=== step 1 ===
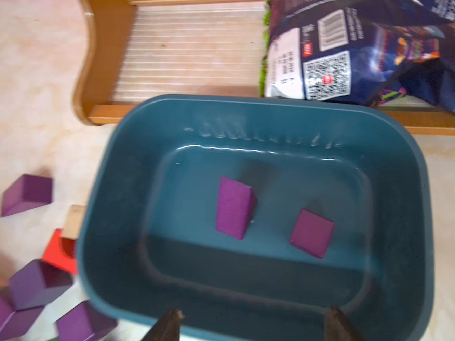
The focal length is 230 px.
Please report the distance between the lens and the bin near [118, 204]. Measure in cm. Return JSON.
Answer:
{"estimate_cm": 20.4}
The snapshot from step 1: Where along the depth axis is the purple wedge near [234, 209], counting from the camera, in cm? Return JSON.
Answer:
{"estimate_cm": 20.3}
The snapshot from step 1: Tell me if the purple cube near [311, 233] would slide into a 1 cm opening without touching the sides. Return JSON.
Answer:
{"estimate": false}
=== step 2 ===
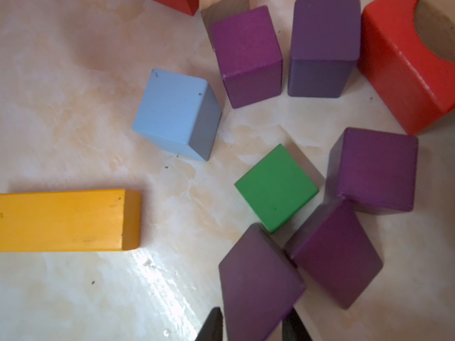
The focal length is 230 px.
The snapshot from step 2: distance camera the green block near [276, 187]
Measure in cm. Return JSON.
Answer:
{"estimate_cm": 11.0}
